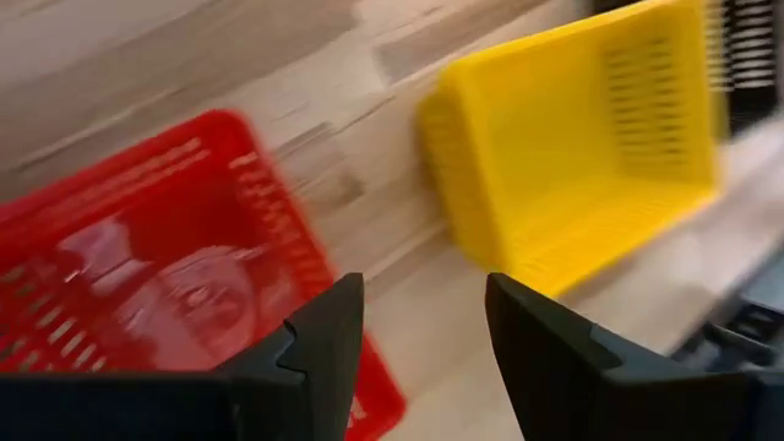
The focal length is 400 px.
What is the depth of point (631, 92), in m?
0.269
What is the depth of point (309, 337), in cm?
6.8
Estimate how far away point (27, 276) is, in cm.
16.4
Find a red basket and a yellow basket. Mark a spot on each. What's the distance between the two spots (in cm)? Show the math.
Red basket: pixel (162, 256), depth ≈ 18.4 cm
Yellow basket: pixel (567, 115), depth ≈ 26.9 cm
Gap across the image ≈ 24.3 cm
Depth gap = 26.9 − 18.4 = 8.5 cm
Straight-line distance = √(gap across the image² + depth gap²) = √(24.3² + 8.5²) = 25.7 cm
